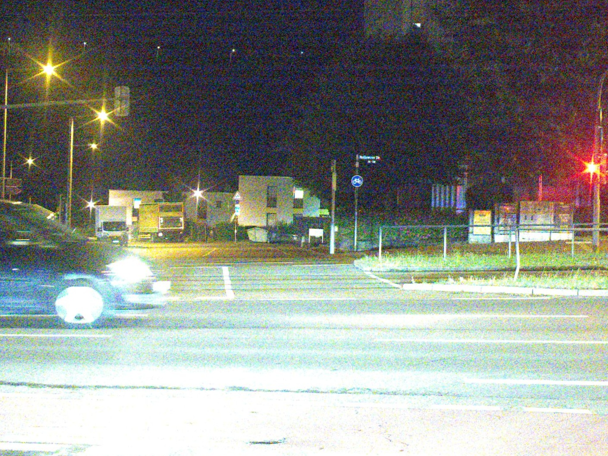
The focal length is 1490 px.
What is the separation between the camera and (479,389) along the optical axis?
13.2 m

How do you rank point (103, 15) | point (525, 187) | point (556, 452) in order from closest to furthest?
point (556, 452)
point (103, 15)
point (525, 187)

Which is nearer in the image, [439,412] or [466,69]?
[439,412]

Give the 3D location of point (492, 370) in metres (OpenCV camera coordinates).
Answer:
(1.81, 1.36, 14.29)

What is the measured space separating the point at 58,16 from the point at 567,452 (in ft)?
76.7

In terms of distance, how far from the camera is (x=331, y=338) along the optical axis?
1728 centimetres

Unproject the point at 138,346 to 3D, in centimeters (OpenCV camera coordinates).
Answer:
(-179, 128, 1616)

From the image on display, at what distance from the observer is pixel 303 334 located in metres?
17.9

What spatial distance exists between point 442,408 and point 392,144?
46.7 meters

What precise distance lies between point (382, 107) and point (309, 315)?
3770 cm

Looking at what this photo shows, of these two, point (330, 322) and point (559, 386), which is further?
point (330, 322)

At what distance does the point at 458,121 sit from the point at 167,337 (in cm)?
4168

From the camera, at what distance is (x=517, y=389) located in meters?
13.1

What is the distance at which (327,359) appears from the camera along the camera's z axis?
15.2m

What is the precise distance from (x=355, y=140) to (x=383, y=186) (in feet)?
7.60

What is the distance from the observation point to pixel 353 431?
10561 mm

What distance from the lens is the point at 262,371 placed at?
559 inches

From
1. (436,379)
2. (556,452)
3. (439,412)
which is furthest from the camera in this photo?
(436,379)

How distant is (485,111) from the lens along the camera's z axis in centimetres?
5125

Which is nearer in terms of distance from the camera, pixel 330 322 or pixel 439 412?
pixel 439 412

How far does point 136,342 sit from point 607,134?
36661mm

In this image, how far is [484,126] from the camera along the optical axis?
207 ft

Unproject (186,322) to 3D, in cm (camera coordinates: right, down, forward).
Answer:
(-152, 122, 1924)
